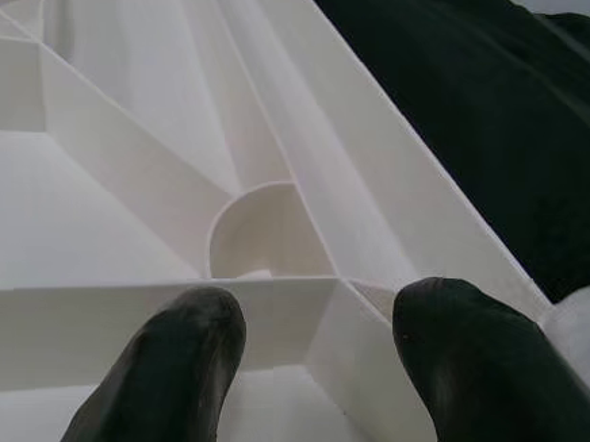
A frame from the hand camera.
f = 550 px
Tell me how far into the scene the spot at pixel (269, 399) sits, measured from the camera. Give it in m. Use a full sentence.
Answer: In camera coordinates, the spot at pixel (269, 399) has a depth of 0.132 meters.
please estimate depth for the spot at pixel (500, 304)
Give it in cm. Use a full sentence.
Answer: In camera coordinates, the spot at pixel (500, 304) has a depth of 8.3 centimeters.
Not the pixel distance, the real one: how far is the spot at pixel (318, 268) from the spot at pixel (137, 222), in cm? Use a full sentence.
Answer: The 3D distance between the spot at pixel (318, 268) and the spot at pixel (137, 222) comes to 5.5 centimeters.
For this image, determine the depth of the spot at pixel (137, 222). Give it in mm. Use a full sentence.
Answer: From where the picture was taken, the spot at pixel (137, 222) is about 158 millimeters away.
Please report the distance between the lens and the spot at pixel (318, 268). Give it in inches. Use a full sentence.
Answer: From the viewpoint of this photo, the spot at pixel (318, 268) is 5.8 inches away.
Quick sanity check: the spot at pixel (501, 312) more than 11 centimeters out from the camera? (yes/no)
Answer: no
